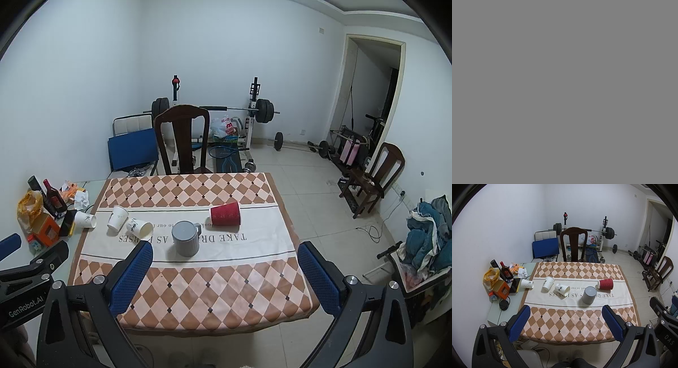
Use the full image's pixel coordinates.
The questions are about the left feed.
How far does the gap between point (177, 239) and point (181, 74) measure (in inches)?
82.56

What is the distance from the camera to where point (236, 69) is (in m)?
1.809

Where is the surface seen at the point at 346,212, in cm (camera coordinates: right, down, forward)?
(140.7, 23.3, 164.7)

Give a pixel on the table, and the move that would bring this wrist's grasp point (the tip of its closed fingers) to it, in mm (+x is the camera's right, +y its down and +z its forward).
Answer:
(215, 286), offset (-29, 237, 327)

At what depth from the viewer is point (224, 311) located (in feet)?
1.311

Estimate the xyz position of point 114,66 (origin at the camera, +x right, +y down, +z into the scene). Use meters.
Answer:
(-0.948, -1.075, 0.977)

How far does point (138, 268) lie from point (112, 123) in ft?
5.185

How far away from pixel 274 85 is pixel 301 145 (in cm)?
118.6

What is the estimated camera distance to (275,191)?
30.50 inches

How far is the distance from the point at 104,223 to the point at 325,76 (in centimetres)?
303.4

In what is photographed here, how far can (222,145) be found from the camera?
2103 mm

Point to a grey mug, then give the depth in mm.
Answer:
[186, 238], 466 mm

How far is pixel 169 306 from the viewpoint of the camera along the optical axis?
393mm

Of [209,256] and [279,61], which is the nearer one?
[209,256]

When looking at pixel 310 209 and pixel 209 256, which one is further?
pixel 310 209

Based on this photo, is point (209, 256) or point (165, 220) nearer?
point (209, 256)

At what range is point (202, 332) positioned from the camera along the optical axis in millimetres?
372

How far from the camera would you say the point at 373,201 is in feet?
5.004

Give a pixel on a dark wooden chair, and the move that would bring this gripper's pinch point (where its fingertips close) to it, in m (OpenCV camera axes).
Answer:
(182,139), offset (-0.304, -0.419, 1.066)

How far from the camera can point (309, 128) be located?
2.516m

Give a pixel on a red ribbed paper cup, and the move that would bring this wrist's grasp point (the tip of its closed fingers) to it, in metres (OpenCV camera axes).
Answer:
[226, 214], offset (0.005, 0.037, 0.452)
